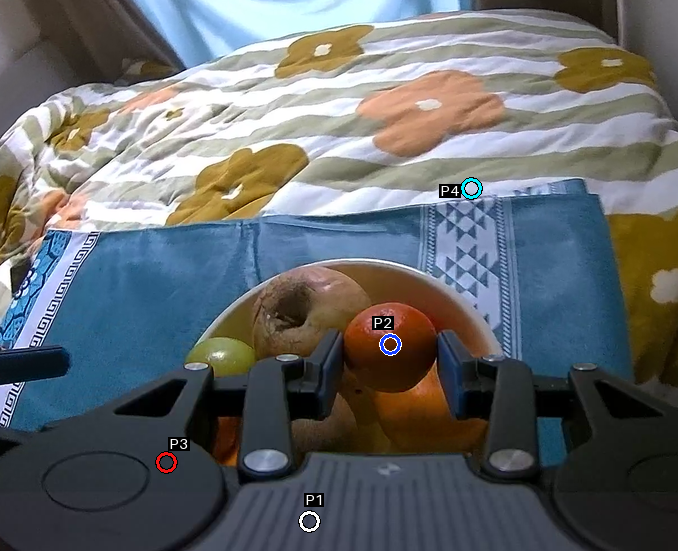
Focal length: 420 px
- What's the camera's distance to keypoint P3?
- 5.7 cm
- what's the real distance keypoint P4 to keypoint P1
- 61.3 cm
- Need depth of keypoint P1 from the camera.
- 4.8 cm
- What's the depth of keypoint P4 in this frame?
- 60.2 cm
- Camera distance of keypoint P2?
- 13.2 cm
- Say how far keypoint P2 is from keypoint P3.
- 8.7 cm
